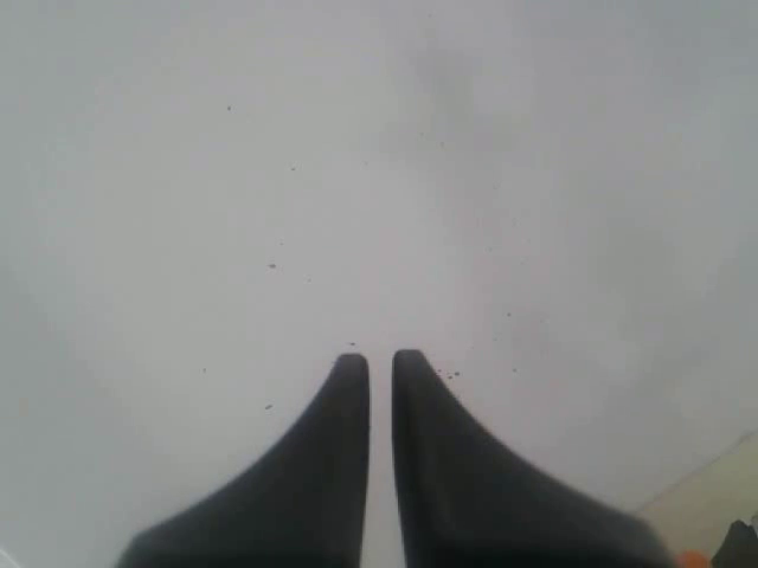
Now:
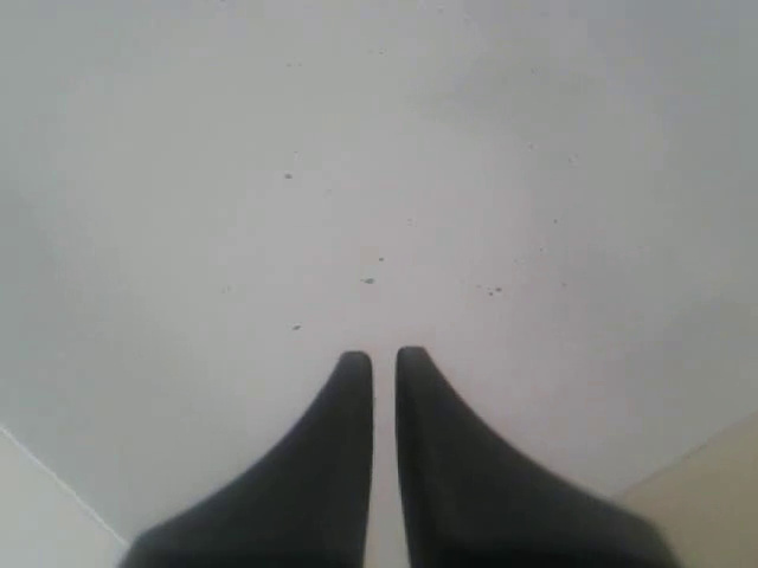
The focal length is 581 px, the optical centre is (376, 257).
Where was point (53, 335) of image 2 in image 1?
[32, 410]
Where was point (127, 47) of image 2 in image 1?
[136, 145]
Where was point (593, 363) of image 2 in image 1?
[541, 439]
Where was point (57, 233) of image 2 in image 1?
[48, 312]
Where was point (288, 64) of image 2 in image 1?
[284, 167]
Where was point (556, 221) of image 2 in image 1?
[512, 312]
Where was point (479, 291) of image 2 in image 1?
[443, 372]
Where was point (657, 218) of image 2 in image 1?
[597, 311]
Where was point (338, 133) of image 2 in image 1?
[325, 228]
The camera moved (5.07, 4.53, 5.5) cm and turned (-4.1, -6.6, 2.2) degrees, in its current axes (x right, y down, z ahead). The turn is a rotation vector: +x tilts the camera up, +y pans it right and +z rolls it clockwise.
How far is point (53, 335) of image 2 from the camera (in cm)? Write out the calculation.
Match in image 1: (32, 410)
Lens distortion: small
Without the rotation = (32, 410) rotated by (4.1, 6.6, -2.2) degrees = (126, 370)
Shift in x = 126 - 53 = 73 px
Pixels from centre = 126 - 376 = -250 px
Depth = (focal length × move right - pixels from centre × move ahead) / shift = (581 × 5.07 - (-250) × 5.5) / 73 = (2945.67 - (-1375)) / 73 = 4320.67 / 73 = 59.2 cm
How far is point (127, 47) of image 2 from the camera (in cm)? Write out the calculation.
Match in image 1: (136, 145)
Lens distortion: small
Without the rotation = (136, 145) rotated by (4.1, 6.6, -2.2) degrees = (203, 114)
Shift in x = 203 - 127 = 76 px
Pixels from centre = 203 - 376 = -173 px
Depth = (focal length × move right - pixels from centre × move ahead) / shift = (581 × 5.07 - (-173) × 5.5) / 76 = (2945.67 - (-951.5)) / 76 = 3897.17 / 76 = 51.3 cm
